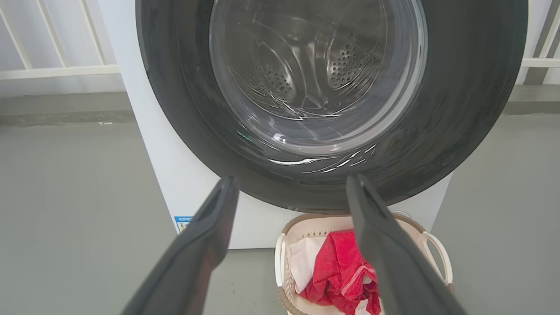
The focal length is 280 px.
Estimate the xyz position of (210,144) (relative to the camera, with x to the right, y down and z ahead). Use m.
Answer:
(-0.112, -0.021, 0.451)

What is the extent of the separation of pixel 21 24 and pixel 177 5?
1.219 meters

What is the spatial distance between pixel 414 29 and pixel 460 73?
91 mm

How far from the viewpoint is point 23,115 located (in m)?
1.212

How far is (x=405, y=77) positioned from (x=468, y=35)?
0.098 metres

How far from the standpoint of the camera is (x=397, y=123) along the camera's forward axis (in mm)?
430

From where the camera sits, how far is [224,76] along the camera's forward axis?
434 mm

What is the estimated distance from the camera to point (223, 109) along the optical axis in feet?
1.451

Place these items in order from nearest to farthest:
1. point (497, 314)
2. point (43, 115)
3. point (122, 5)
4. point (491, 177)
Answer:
1. point (122, 5)
2. point (497, 314)
3. point (491, 177)
4. point (43, 115)

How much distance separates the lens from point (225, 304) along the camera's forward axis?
21.98 inches

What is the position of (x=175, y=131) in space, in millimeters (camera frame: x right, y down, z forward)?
(-166, -42, 445)

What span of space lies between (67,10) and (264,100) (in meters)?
1.098

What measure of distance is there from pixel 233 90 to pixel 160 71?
0.112m

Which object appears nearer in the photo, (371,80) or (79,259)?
(371,80)

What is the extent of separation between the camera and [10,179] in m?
0.937

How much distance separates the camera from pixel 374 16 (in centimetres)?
38.5

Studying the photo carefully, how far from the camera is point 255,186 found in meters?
0.485

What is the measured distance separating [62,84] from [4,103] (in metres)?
0.326

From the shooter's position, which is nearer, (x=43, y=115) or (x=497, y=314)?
(x=497, y=314)

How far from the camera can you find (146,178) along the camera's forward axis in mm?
887

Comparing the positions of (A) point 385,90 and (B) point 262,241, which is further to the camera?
(B) point 262,241

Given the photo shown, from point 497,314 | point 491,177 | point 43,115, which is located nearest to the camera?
point 497,314

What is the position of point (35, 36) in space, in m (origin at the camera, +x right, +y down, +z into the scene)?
(-1.011, -0.500, 1.096)
